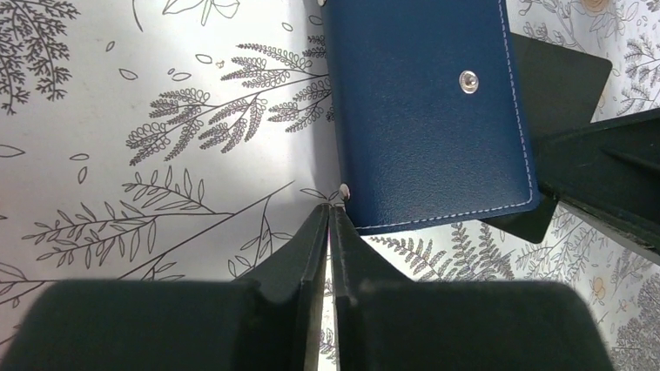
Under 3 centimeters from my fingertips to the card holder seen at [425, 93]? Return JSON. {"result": false}
